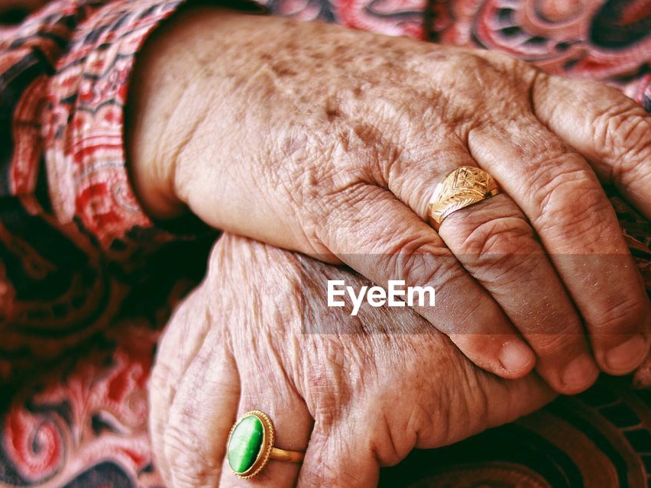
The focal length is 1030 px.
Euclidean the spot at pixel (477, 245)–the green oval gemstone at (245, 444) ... 8 centimeters
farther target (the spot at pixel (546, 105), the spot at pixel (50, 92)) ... the spot at pixel (50, 92)
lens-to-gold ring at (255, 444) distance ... 27 centimeters
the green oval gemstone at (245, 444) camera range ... 27 centimeters
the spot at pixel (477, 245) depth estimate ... 26 centimeters
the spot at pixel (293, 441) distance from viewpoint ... 27 centimeters
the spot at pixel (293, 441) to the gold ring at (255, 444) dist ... 1 centimeter
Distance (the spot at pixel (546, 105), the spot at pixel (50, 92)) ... 16 centimeters
